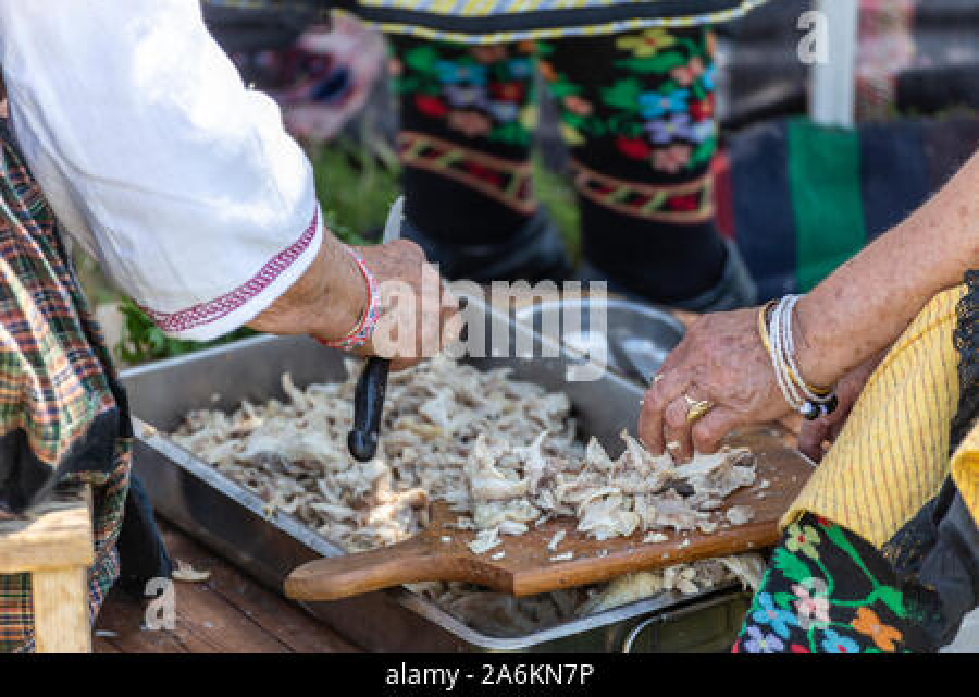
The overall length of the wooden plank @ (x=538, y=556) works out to 0.35 metres.
